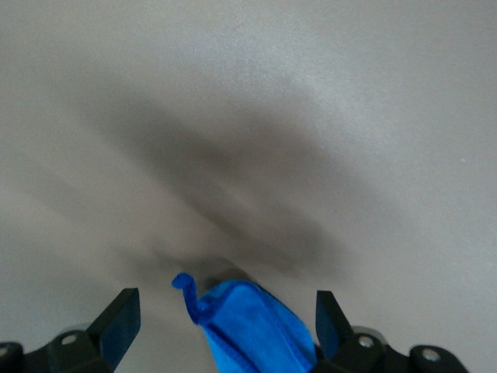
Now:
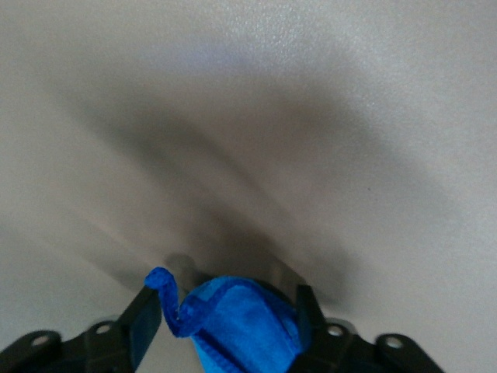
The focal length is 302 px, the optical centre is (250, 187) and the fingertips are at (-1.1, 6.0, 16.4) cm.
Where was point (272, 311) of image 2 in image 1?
[269, 310]
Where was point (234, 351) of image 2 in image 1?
[238, 341]
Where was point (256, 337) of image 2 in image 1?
[255, 329]
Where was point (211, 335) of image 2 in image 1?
[219, 328]
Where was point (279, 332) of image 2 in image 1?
[275, 327]
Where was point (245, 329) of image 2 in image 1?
[247, 322]
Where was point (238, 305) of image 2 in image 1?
[241, 302]
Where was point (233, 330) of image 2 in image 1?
[237, 324]
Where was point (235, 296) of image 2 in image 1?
[238, 295]
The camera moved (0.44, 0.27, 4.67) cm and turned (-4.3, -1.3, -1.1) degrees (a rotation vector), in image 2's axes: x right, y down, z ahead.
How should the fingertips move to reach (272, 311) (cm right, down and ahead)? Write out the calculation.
Match in image 1: (269, 310)
Lens distortion: small
With the camera's turn undone = (269, 310) rotated by (4.3, 1.3, 1.1) degrees = (273, 285)
Shift in y = 285 − 311 = -26 px
Pixels from centre = 285 − 187 = 98 px
Depth = (focal length × move down − pixels from centre × move ahead) / shift = (302 × 0.27 − 98 × 4.67) / (-26) = (81.54 − 457.66) / (-26) = -376.12 / (-26) = 14.5 cm
Right of the camera = (x − centre x) × depth / focal length = (272 − 250) × 14.5 / 302 = 1.1 cm
Down from the camera = (y − centre y) × depth / focal length = (311 − 187) × 14.5 / 302 = 6.0 cm
Offset = (right, down, depth) − fingertips = (1.1, 6.0, 14.5) − (-1.1, 6.0, 16.4) = (2.2, 0.0, -1.9) cm
Is that point where the fingertips would close? maybe
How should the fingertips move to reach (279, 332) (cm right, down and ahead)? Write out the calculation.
Match in image 1: (275, 327)
Lens distortion: small
With the camera's turn undone = (275, 327) rotated by (4.3, 1.3, 1.1) degrees = (279, 301)
Shift in y = 301 − 332 = -31 px
Pixels from centre = 301 − 187 = 114 px
Depth = (focal length × move down − pixels from centre × move ahead) / shift = (302 × 0.27 − 114 × 4.67) / (-31) = (81.54 − 532.38) / (-31) = -450.84 / (-31) = 14.5 cm
Right of the camera = (x − centre x) × depth / focal length = (279 − 250) × 14.5 / 302 = 1.4 cm
Down from the camera = (y − centre y) × depth / focal length = (332 − 187) × 14.5 / 302 = 7.0 cm
Offset = (right, down, depth) − fingertips = (1.4, 7.0, 14.5) − (-1.1, 6.0, 16.4) = (2.5, 1.0, -1.9) cm
Is that point where the fingertips would close? maybe
